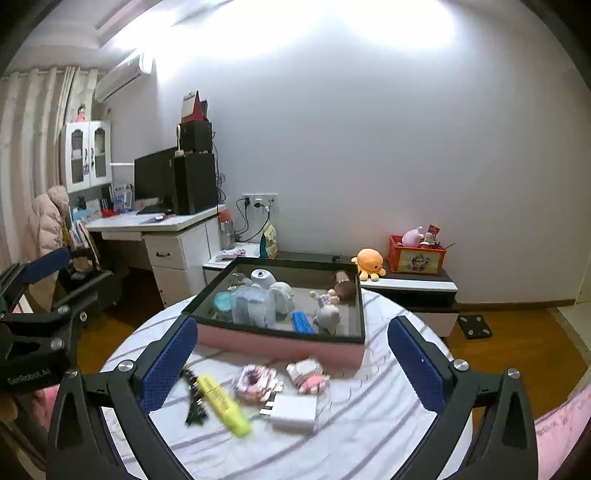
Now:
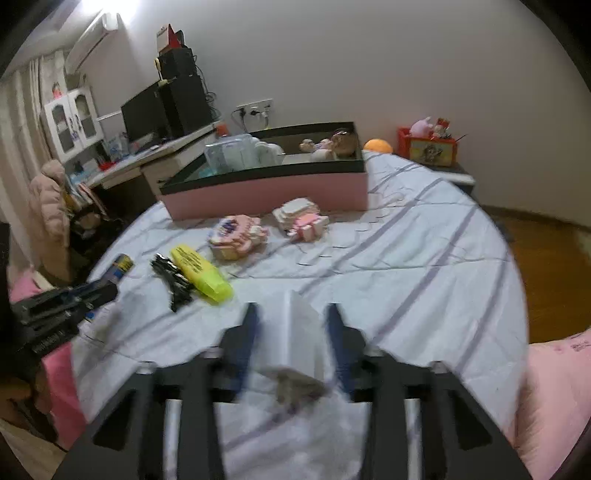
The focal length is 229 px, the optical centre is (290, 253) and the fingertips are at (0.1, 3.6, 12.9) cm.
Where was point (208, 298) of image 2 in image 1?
[234, 432]
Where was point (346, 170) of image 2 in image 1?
[348, 342]
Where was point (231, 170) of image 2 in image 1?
[253, 323]
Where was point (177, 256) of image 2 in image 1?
[205, 387]
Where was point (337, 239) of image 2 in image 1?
[335, 395]
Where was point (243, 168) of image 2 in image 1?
[264, 326]
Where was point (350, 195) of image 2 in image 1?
[349, 358]
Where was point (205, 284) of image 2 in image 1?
[232, 422]
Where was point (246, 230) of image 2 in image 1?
[266, 384]
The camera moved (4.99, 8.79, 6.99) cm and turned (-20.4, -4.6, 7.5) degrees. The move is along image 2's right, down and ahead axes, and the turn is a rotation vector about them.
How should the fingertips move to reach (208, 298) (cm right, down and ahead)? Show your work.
Match in image 1: (234, 432)
Lens distortion: large, but it mostly cancels out here
With the camera's turn undone = (234, 432) rotated by (20.4, 4.6, -7.5) degrees = (276, 328)
Shift in x = 276 − 208 = 68 px
Pixels from centre = 276 − 290 = -14 px
Depth = (focal length × move right − pixels from centre × move ahead) ÷ shift = (229 × 4.99 − (-14) × 6.99) ÷ 68 = (1142.71 − (-97.86)) ÷ 68 = 1240.57 ÷ 68 = 18.2 cm
Right of the camera ≈ -6.9 cm
Down from the camera ≈ 3.8 cm
Offset = (right, down, depth) − fingertips = (-6.9, 3.8, 18.2) − (0.1, 3.6, 12.9) = (-7.0, 0.2, 5.3) cm
Between the fingers? no
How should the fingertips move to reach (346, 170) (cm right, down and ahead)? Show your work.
Match in image 1: (348, 342)
Lens distortion: too large to triangulate
Depth ≈ 21.7 cm
Right of the camera ≈ 5.6 cm
Down from the camera ≈ -8.5 cm
Offset = (right, down, depth) − fingertips = (5.6, -8.5, 21.7) − (0.1, 3.6, 12.9) = (5.5, -12.1, 8.8) cm
Between the fingers? no
